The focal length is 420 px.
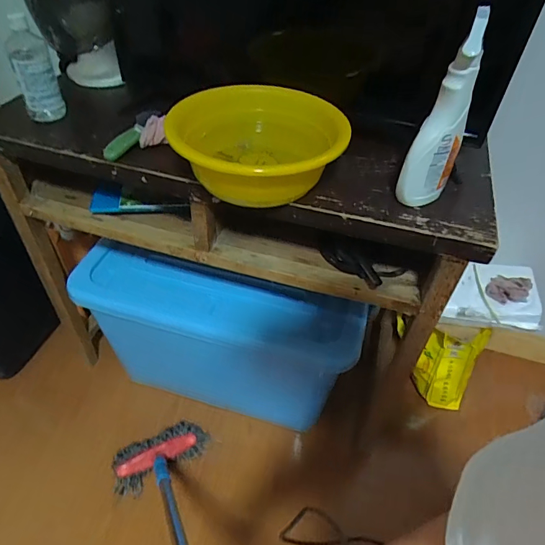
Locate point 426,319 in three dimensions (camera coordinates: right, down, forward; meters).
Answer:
(0.276, 0.084, 0.749)

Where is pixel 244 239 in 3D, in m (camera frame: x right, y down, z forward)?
(-0.057, -0.068, 0.848)

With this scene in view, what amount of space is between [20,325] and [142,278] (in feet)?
1.74

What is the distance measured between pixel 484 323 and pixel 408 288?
40.4 centimetres

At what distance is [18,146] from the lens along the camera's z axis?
0.78 meters

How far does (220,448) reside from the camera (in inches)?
45.29

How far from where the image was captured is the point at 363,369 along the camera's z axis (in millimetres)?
1301

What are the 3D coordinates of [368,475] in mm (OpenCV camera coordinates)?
(291, 616, 1264)

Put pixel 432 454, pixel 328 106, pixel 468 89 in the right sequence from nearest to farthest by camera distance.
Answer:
pixel 468 89 → pixel 328 106 → pixel 432 454

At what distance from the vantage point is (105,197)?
893mm

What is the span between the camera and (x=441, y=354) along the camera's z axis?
1.15 m

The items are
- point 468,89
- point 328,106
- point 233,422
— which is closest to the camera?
point 468,89

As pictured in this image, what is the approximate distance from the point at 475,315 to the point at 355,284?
1.434 feet

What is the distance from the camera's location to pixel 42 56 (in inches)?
30.47

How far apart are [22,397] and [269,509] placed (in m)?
0.84

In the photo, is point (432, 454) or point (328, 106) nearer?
point (328, 106)

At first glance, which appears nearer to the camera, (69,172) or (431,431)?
(69,172)

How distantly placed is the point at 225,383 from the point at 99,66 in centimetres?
82.9

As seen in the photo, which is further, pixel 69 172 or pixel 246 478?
pixel 246 478

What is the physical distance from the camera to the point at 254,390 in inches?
43.88

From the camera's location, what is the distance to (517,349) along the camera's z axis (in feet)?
4.43

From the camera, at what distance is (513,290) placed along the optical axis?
39.54 inches

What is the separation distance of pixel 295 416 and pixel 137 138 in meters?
0.82
